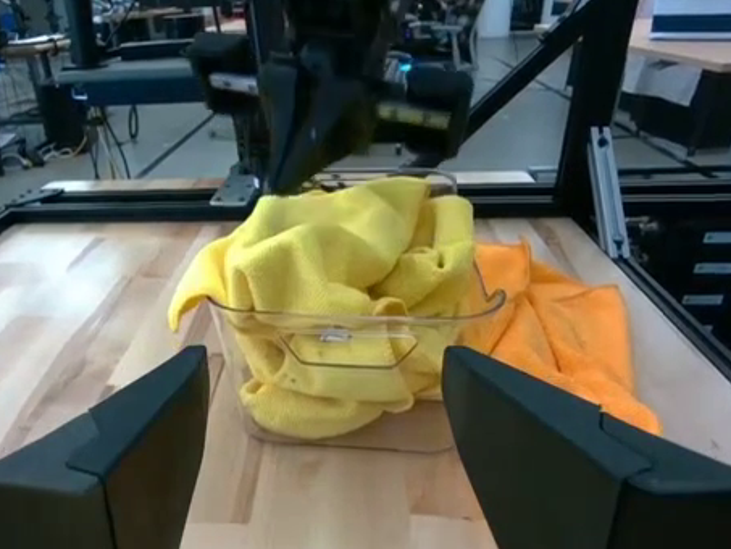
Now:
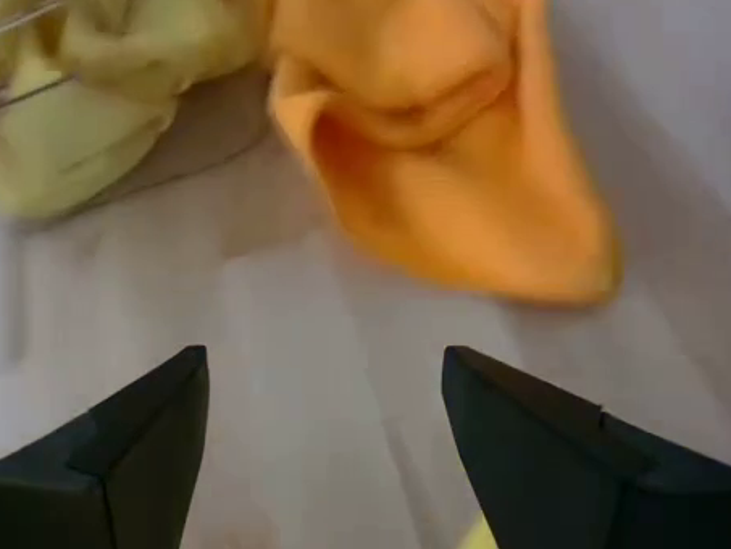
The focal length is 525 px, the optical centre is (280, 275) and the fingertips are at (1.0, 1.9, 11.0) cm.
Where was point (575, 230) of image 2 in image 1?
out of view
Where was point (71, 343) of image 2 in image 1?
[285, 526]
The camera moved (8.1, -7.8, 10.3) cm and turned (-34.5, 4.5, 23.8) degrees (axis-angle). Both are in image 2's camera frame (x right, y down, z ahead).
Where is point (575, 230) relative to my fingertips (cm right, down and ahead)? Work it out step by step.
In image 1: out of view, so can't triangulate
Depth by eye ≈ 15.5 cm
Right of the camera = (x - centre x) * depth / focal length = (575 - 280) * 15.5 / 525 = 8.7 cm
Down from the camera = (y - centre y) * depth / focal length = (230 - 275) * 15.5 / 525 = -1.3 cm
From the fingertips = (right, down, depth) - fingertips = (8.7, -1.3, 15.5) - (1.0, 1.9, 11.0) = (7.7, -3.2, 4.5) cm
Would the fingertips close on that exact spot? no
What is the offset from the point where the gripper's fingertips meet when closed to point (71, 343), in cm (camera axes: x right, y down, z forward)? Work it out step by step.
In image 1: (285, 526)
Lens distortion: small
Without the rotation = (285, 526) rotated by (34.5, -4.5, -23.8) degrees = (274, 188)
Parallax in x = 274 - 71 = 203 px
Pixels from centre = 274 - 280 = -6 px
Depth = (focal length * move right - pixels from centre * move ahead) / parallax = (525 * 8.1 - (-6) * 10.3) / 203 = (4252.5 - (-61.8)) / 203 = 4314.3 / 203 = 21.3 cm
Right of the camera = (x - centre x) * depth / focal length = (71 - 280) * 21.3 / 525 = -8.5 cm
Down from the camera = (y - centre y) * depth / focal length = (343 - 275) * 21.3 / 525 = 2.8 cm
From the fingertips = (right, down, depth) - fingertips = (-8.5, 2.8, 21.3) - (1.0, 1.9, 11.0) = (-9.5, 0.9, 10.3) cm
Would the fingertips close on that exact spot? no
